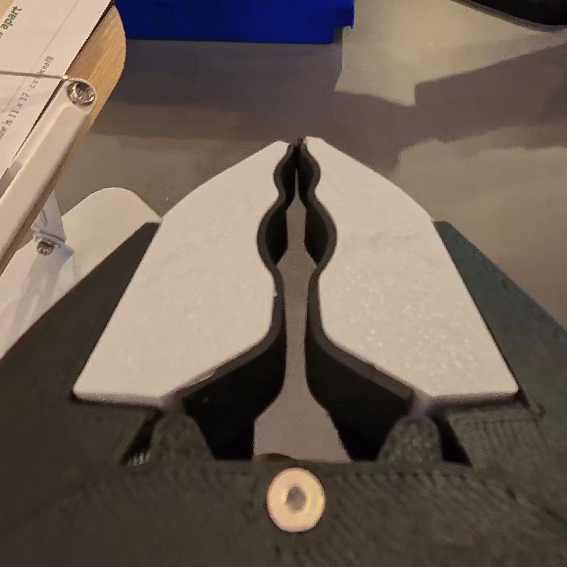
Determine whether point (150, 322) or point (329, 112) is closer to the camera. Tell me briefly.
Closer: point (150, 322)

need distance point (360, 209) to point (93, 308)
[cm] Tell me briefly.
roughly 5.5 cm

Measure the straight-line distance from point (150, 322) to point (95, 421). [cm] Tell me briefly.
That's roughly 1.6 cm.

hey which is further back, point (180, 400) or point (360, 209)
Tell me briefly.
Point (360, 209) lies farther out.

For this image, is point (33, 356) less than 20 cm away from the camera?
Yep.

Distance of point (93, 308) from the lens? [cm] Tell me briefly.
About 7.9 cm from the camera.

